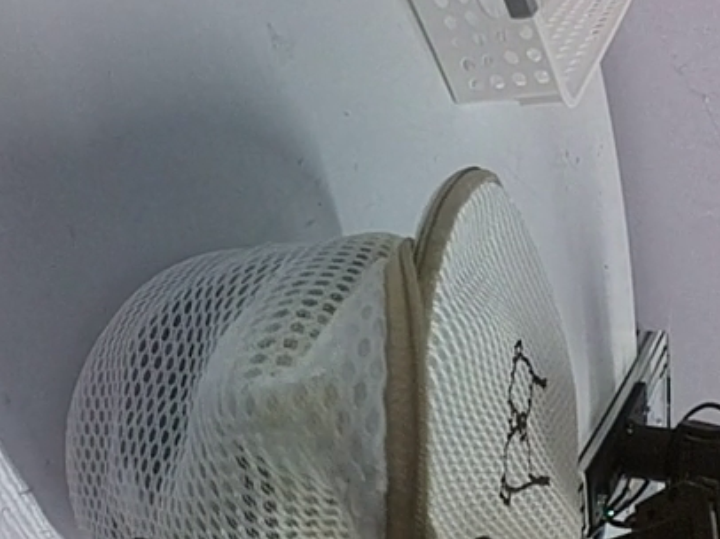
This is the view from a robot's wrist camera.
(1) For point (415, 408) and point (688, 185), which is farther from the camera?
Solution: point (688, 185)
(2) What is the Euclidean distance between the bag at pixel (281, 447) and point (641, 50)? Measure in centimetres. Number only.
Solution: 67.6
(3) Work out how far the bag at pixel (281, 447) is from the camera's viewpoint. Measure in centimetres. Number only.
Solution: 11.6
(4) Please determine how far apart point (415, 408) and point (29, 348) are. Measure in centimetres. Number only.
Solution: 14.6
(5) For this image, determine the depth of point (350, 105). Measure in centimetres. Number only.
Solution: 31.1
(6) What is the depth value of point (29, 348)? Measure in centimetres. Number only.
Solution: 18.8
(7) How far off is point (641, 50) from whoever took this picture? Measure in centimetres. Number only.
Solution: 62.2
